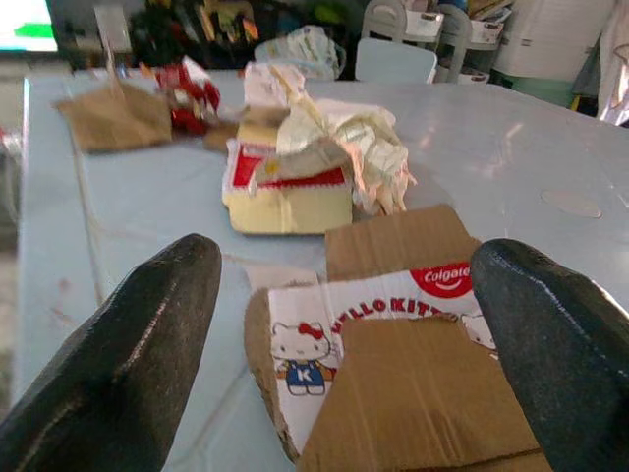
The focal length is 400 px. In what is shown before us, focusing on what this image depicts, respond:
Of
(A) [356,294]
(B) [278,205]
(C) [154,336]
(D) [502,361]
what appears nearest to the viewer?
(C) [154,336]

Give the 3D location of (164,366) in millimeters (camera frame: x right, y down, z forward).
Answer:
(-25, 22, 66)

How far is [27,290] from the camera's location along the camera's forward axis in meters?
0.179

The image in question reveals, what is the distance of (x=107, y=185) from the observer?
0.259 metres

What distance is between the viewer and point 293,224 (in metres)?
0.230

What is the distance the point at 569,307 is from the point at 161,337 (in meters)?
0.068

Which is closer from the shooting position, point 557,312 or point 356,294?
point 557,312

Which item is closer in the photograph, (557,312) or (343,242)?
(557,312)

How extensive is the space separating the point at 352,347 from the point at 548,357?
101 millimetres

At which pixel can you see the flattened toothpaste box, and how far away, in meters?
(394, 344), 0.165 meters

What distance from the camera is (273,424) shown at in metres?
0.141

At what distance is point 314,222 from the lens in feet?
0.759

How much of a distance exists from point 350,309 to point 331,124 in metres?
0.161

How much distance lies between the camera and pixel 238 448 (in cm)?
13.4

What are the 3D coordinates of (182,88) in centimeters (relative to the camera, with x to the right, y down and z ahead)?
(-11.0, -11.8, 32.9)

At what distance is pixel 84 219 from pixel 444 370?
20.4 cm

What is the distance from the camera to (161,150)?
0.304 m

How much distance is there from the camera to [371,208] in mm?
239
